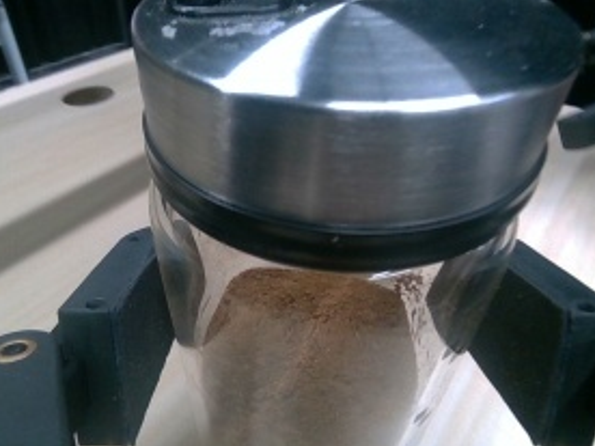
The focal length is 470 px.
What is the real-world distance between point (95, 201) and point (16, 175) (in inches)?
2.50

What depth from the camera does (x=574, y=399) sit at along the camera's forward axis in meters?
0.07

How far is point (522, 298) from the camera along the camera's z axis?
0.265 ft

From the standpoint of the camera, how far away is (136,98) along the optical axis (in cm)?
37.6

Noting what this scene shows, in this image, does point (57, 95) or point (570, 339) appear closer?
point (570, 339)

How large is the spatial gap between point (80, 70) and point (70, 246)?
10.85 inches

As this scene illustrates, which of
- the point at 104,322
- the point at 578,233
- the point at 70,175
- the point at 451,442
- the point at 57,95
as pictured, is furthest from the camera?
the point at 57,95

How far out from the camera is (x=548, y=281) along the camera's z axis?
0.258ft

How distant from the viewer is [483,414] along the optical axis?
6.27 inches

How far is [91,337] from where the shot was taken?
6.9cm

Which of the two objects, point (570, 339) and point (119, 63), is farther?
point (119, 63)

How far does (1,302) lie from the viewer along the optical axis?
0.625ft

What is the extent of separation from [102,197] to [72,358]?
20.6 cm

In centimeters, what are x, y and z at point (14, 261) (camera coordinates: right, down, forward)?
(-13.3, 1.8, 21.1)

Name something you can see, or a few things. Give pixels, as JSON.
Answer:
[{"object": "jar", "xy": [335, 287]}]

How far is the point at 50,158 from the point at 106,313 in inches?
10.40

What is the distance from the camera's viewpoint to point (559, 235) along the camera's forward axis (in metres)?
0.24

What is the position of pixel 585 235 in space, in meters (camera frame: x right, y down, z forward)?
(0.146, 0.007, 0.244)
